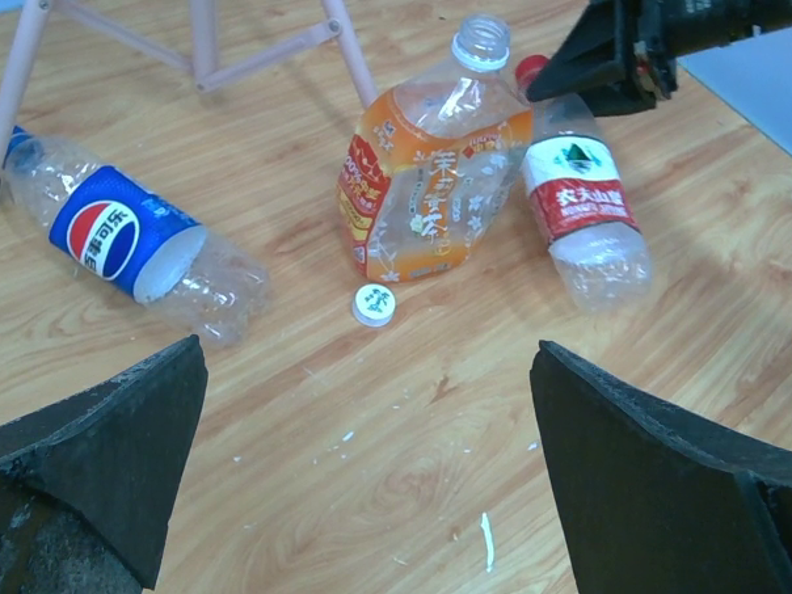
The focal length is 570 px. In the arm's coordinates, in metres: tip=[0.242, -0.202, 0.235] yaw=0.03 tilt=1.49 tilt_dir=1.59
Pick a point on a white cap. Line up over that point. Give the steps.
White cap: at (373, 306)
Going straight down, the gripper lands at: (309, 527)
Gap right in the picture ≈ 0.033 m
Gap up in the picture ≈ 0.146 m
Picture right, in the arm's axes = (cos(yaw), sin(yaw)) = (cos(0.03), sin(0.03)) = (1.000, 0.030)
Picture up, in the arm's axes = (-sin(yaw), cos(yaw)) = (-0.030, 1.000)
Move = gap right · picture right + gap up · picture up = 0.033 · (1.000, 0.030) + 0.146 · (-0.030, 1.000) = (0.029, 0.147) m
Goal = tip + move = (0.242, -0.202) + (0.029, 0.147) = (0.271, -0.055) m
Length of the move = √(0.029² + 0.147²) = 0.150 m
Lined up before the move (within 0.02 m)? 0.150 ≥ 0.02, so no
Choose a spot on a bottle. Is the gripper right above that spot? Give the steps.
Bottle: at (118, 228)
Going straight down, the gripper lands at: (309, 527)
Gap right in the picture ≈ -0.136 m
Gap up in the picture ≈ 0.159 m
Picture right, in the arm's axes = (cos(yaw), sin(yaw)) = (cos(0.03), sin(0.03)) = (1.000, 0.030)
Picture up, in the arm's axes = (-sin(yaw), cos(yaw)) = (-0.030, 1.000)
Move = gap right · picture right + gap up · picture up = -0.136 · (1.000, 0.030) + 0.159 · (-0.030, 1.000) = (-0.141, 0.155) m
Goal = tip + move = (0.242, -0.202) + (-0.141, 0.155) = (0.101, -0.047) m
Length of the move = √((-0.141)² + 0.155²) = 0.210 m
Lined up (within 0.02 m)? 0.210 ≥ 0.02, so no
